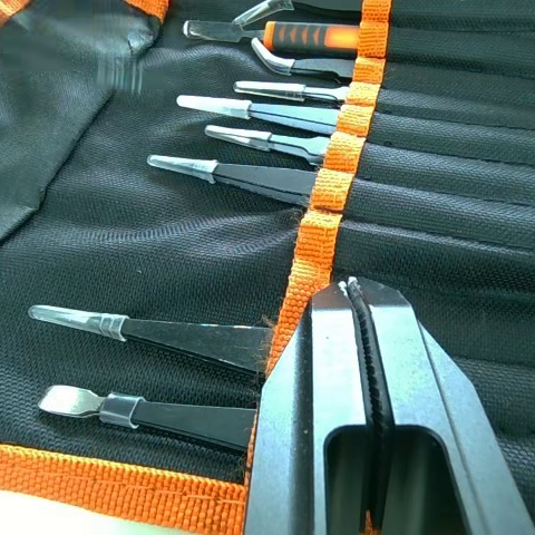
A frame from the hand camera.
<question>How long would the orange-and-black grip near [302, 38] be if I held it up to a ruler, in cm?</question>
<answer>3.3</answer>
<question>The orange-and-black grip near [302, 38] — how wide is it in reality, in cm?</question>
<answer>1.1</answer>
